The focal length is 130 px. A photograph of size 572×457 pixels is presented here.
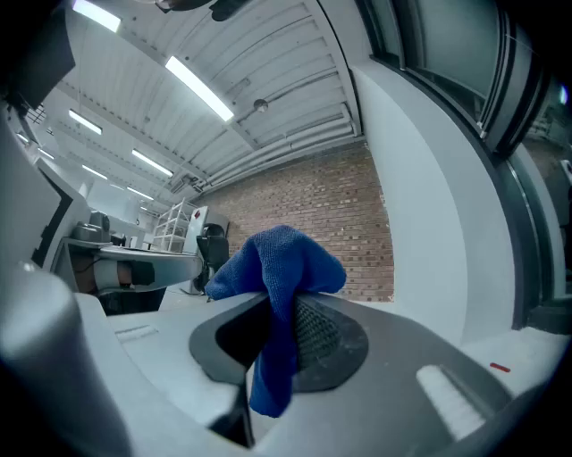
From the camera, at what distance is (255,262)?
0.102 metres

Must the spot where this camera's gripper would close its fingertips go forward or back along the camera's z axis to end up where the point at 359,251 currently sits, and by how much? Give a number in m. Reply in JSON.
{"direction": "forward", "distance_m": 1.171}

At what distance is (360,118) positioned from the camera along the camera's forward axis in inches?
58.28

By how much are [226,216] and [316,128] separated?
221.3 cm

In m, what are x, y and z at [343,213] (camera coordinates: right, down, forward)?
(0.694, -0.130, 1.491)

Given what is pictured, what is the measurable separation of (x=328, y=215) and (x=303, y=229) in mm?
355

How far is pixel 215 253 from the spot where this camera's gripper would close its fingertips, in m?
1.348

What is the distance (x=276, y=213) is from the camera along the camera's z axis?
1978 mm

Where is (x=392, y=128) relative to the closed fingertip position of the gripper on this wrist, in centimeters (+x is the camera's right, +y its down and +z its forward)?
(72.1, -68.9, 52.1)

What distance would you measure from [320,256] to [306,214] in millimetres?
1655

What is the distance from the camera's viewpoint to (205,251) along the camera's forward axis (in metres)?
1.311

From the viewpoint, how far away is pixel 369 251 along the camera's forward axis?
1229 mm

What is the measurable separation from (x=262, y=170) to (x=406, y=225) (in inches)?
94.84

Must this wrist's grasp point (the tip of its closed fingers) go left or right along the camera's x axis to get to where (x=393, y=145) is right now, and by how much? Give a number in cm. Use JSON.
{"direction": "right", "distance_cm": 78.7}

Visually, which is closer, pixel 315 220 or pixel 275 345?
pixel 275 345

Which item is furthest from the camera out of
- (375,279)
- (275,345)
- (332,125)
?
(332,125)

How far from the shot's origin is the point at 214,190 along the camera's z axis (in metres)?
3.299

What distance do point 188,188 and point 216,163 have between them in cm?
132.0

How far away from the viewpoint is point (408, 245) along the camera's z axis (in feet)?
2.395

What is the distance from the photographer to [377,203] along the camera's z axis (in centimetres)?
132.5

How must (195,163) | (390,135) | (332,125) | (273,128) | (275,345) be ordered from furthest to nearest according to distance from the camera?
(195,163)
(273,128)
(332,125)
(390,135)
(275,345)

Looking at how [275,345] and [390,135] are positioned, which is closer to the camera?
[275,345]

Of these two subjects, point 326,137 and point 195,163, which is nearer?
point 326,137

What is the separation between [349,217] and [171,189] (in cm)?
485.4

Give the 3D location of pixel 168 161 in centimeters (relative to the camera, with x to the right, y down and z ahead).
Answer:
(-282.7, -157.0, 253.7)

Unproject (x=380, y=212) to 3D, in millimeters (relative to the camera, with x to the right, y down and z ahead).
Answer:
(1044, -131, 1282)

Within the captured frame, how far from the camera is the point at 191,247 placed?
1.851 meters
